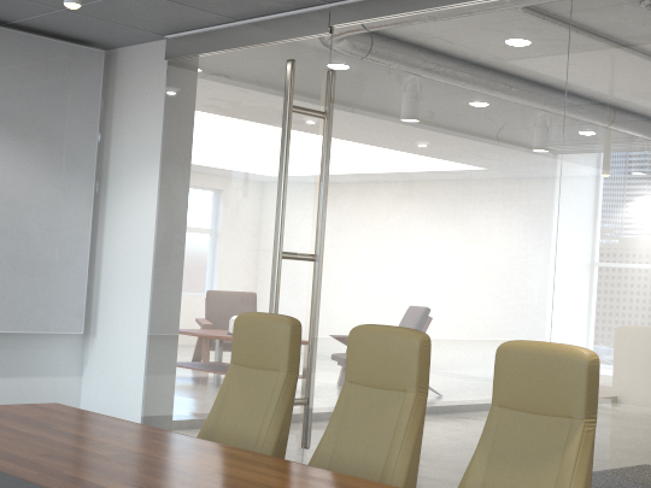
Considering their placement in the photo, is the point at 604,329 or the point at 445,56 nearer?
the point at 604,329

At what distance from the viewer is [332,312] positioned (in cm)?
728

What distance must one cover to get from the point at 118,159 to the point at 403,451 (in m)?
5.83

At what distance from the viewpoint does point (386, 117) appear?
277 inches

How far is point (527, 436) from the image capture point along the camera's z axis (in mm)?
3854

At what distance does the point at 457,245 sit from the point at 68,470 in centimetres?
345

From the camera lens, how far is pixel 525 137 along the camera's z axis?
619 centimetres

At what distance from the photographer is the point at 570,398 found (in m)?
3.76

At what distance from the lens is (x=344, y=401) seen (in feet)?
15.0

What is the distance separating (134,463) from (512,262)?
10.0 feet

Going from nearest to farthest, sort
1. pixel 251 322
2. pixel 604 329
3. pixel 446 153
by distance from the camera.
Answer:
pixel 251 322 < pixel 604 329 < pixel 446 153

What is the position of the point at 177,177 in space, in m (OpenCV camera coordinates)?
(-1.19, -0.53, 8.72)

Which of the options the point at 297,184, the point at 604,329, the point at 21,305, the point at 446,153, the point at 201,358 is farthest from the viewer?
the point at 21,305

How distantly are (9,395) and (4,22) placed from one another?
3096 millimetres

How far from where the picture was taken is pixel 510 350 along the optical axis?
3971 millimetres

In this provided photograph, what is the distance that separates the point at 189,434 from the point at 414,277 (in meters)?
2.60

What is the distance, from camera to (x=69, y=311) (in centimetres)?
930

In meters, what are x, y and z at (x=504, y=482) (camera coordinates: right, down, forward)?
(0.65, 0.87, 3.85)

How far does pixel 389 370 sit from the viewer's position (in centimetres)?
441

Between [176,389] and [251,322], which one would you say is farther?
[176,389]

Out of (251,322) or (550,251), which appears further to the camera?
(550,251)

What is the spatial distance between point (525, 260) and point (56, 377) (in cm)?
494

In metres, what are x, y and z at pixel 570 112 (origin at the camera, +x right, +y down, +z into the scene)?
(1.38, -0.74, 5.97)
